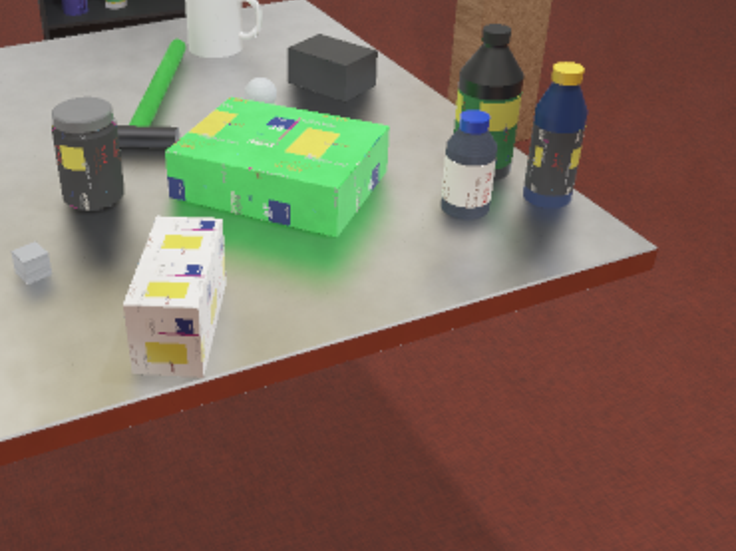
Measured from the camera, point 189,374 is 786 mm away.
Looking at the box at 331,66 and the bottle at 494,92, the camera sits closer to the bottle.
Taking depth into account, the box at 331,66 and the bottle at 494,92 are 293 mm apart.
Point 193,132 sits 1033 mm from the camera.
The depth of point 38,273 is 887 mm.
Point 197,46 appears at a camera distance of 1360 mm.
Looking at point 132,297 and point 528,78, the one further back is point 528,78.
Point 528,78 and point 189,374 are 1800 mm apart.
